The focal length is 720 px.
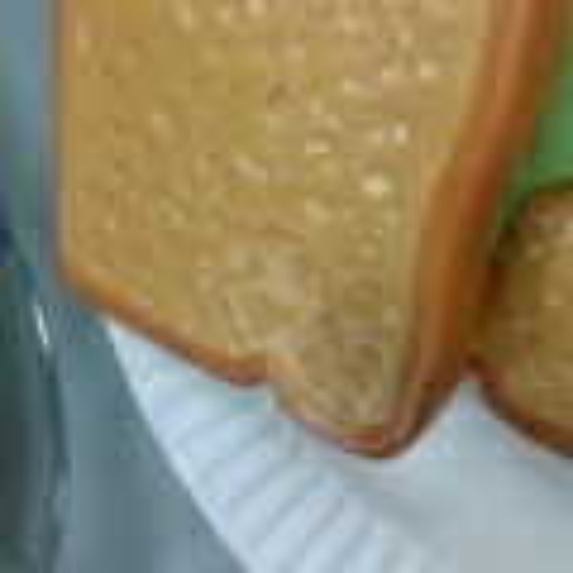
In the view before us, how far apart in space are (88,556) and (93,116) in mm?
154

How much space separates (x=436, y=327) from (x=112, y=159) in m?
0.064

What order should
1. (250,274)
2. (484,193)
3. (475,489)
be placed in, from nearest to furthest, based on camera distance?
1. (484,193)
2. (250,274)
3. (475,489)

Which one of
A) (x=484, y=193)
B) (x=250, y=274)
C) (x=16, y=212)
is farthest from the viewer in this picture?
(x=16, y=212)

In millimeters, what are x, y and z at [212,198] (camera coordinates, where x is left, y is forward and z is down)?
(15, 114, -18)

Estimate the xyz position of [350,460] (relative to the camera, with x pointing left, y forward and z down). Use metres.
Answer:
(-0.009, 0.158, 0.033)

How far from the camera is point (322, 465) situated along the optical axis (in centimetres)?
16.0

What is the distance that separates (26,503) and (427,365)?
0.170 m

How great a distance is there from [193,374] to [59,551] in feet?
0.358

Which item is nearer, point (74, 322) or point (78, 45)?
point (78, 45)

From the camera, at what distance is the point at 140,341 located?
16.7 cm

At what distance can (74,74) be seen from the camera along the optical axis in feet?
0.407

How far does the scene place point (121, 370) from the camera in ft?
0.644

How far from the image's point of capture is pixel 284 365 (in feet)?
0.383

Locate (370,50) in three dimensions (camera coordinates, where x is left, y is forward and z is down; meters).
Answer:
(-0.008, 0.092, -0.033)

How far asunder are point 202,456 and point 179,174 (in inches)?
2.92

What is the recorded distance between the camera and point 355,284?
105 millimetres

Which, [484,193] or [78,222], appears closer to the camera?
[484,193]

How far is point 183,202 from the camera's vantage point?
118 millimetres

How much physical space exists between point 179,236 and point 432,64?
5.2 cm

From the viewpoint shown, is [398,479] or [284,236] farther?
[398,479]

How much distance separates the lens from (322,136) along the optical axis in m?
0.099

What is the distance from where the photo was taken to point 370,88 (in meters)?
0.094
